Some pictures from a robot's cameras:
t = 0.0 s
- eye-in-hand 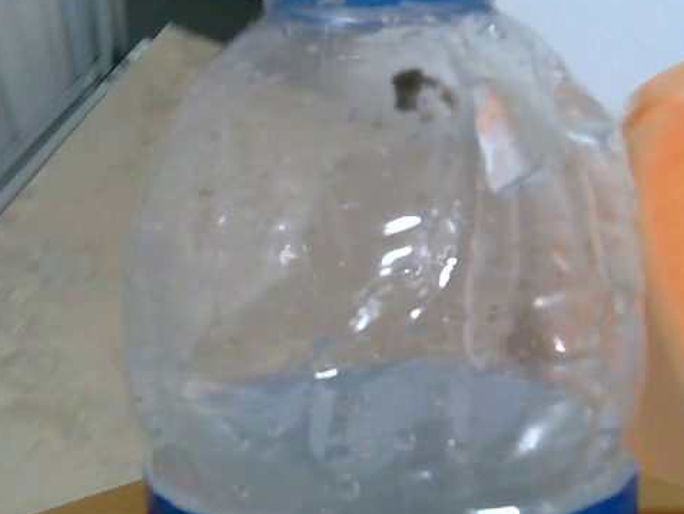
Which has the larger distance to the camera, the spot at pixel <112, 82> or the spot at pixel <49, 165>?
spot at pixel <112, 82>

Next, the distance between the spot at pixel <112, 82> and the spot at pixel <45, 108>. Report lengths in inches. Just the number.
2.6

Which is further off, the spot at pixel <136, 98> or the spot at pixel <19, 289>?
spot at pixel <136, 98>

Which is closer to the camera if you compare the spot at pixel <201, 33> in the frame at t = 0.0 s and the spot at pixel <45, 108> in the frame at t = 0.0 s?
spot at pixel <45, 108> in the frame at t = 0.0 s

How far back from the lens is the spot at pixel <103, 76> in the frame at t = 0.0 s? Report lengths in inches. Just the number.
22.9

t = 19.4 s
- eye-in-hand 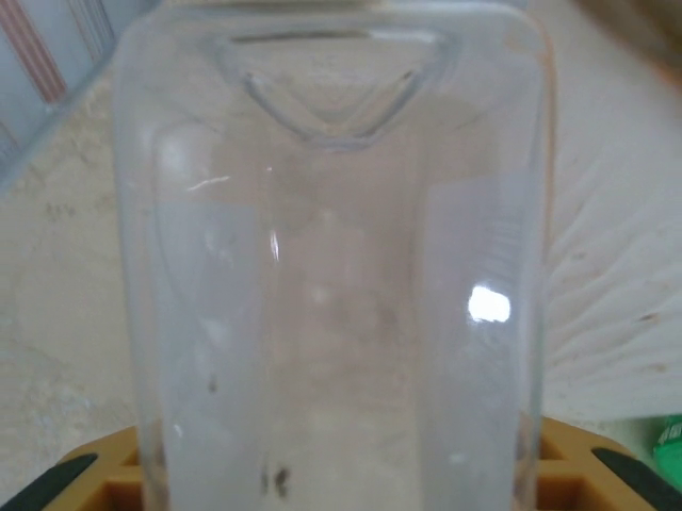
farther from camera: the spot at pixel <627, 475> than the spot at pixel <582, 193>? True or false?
false

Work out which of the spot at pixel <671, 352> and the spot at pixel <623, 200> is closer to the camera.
spot at pixel <623, 200>

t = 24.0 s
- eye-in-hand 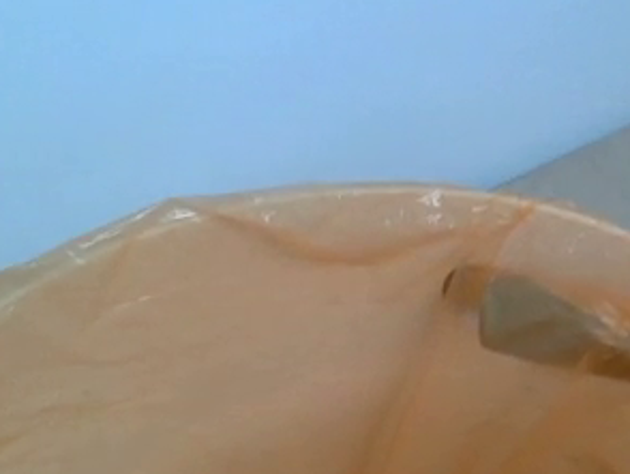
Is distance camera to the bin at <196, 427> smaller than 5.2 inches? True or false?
false

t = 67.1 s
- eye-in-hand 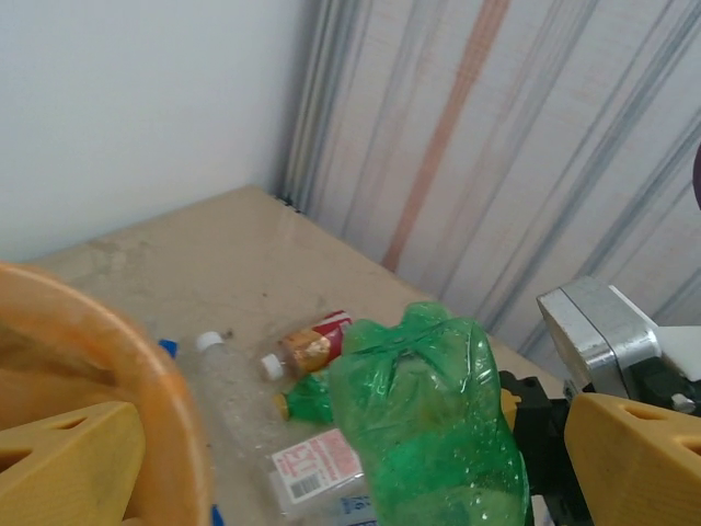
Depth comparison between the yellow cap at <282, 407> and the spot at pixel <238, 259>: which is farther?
spot at pixel <238, 259>

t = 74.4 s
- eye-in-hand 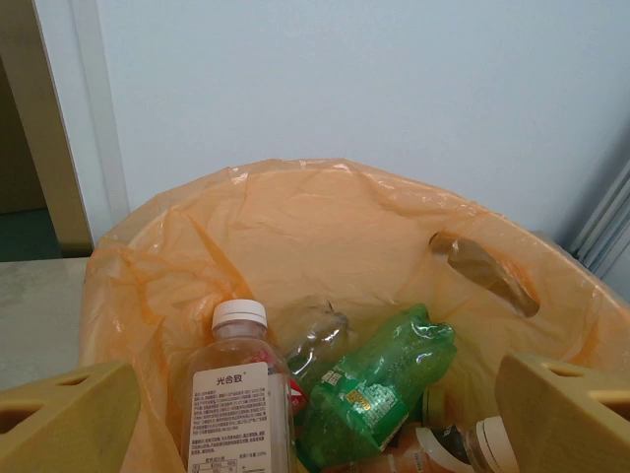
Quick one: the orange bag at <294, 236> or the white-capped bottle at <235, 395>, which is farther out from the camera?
orange bag

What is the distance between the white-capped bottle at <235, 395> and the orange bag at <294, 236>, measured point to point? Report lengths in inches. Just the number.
4.9

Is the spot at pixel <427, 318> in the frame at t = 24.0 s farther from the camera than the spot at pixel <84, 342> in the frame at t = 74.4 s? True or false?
true

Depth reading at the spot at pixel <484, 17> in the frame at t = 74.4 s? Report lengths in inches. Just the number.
21.9

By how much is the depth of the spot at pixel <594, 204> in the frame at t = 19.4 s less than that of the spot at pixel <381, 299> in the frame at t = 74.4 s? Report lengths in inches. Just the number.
7.6

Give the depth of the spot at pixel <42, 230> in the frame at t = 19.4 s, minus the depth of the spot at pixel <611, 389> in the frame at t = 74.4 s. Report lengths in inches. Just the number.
9.6

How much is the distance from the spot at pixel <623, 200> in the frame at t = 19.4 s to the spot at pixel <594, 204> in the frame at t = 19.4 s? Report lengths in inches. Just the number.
0.5

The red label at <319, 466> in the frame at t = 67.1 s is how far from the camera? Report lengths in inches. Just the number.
16.3

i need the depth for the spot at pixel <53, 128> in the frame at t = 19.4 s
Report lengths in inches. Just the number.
14.6

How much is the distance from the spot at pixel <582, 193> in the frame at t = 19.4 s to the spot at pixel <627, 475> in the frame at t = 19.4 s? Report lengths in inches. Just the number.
4.8

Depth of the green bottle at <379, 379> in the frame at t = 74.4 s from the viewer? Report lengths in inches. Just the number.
10.5

